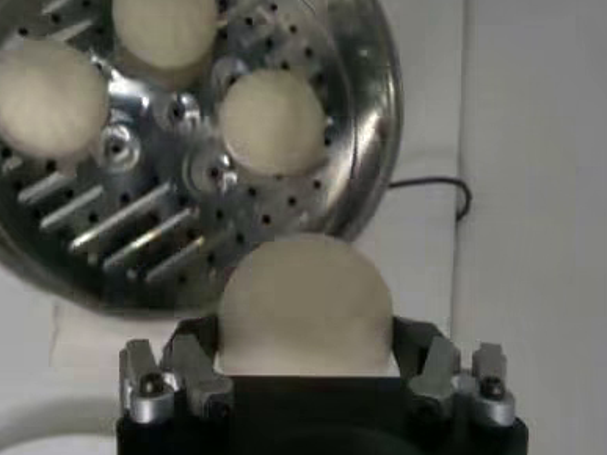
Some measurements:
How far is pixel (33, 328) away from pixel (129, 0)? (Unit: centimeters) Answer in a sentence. A string stretched from pixel (33, 328) to pixel (129, 0) would measure 30.3cm.
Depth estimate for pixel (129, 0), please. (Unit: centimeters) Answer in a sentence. The estimated depth of pixel (129, 0) from the camera is 34.1cm.
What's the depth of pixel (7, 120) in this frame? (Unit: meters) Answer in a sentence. The distance from the camera to pixel (7, 120) is 0.306m.
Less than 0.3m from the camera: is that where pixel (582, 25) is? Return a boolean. false
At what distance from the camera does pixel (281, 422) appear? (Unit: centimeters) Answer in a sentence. Pixel (281, 422) appears at a camera distance of 14.6cm.
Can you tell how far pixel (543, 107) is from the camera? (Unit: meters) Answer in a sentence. The distance from the camera to pixel (543, 107) is 0.631m.
